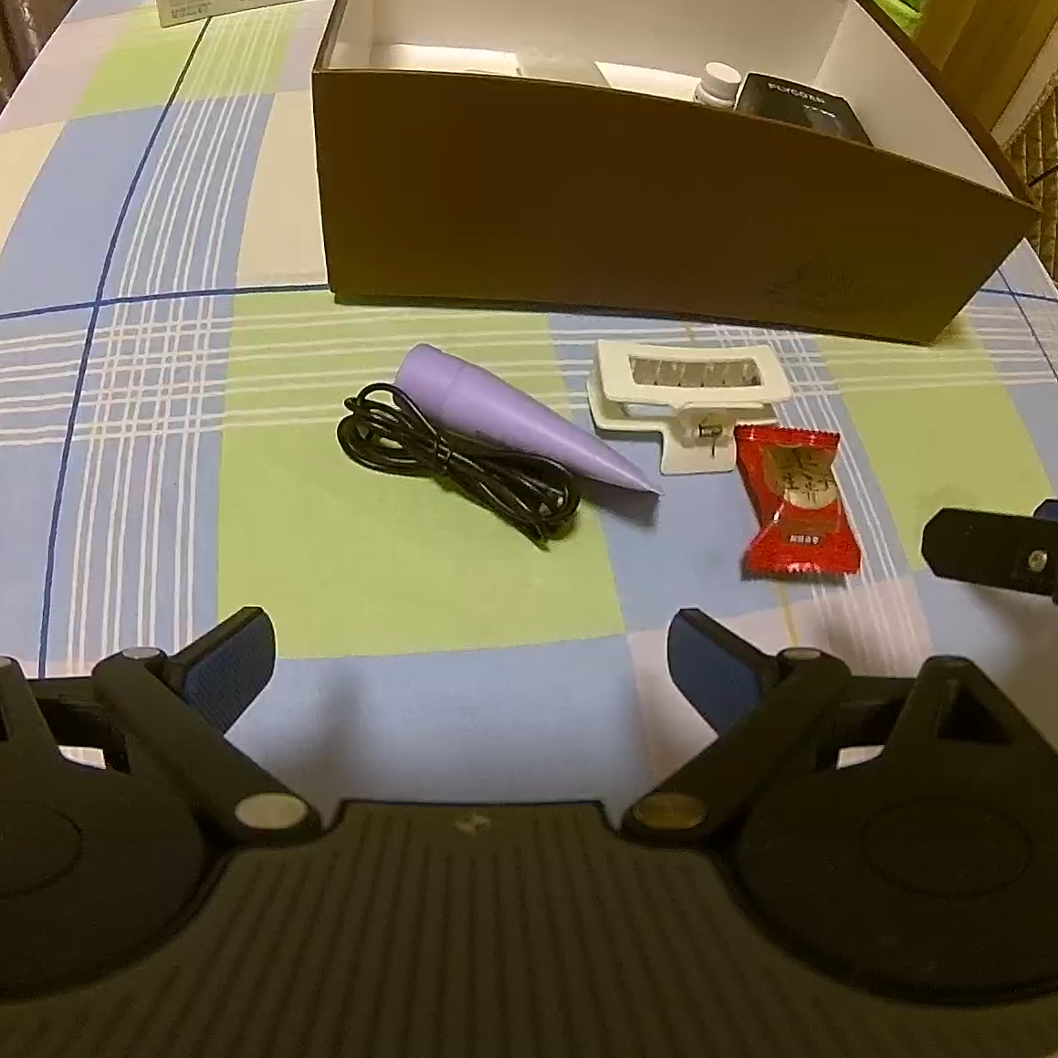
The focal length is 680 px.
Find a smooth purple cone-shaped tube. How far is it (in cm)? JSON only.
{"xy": [462, 396], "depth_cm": 25.4}
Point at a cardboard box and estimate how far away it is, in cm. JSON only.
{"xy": [467, 178], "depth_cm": 24.2}
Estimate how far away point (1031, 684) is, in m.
0.24
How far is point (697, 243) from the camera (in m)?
0.27
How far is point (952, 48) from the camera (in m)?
0.65
